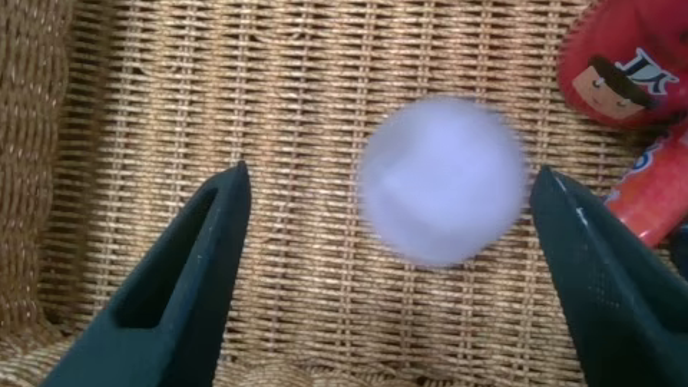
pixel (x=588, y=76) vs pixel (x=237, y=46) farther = pixel (x=237, y=46)
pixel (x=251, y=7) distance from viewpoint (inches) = 9
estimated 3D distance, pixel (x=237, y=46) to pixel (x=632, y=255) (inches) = 8
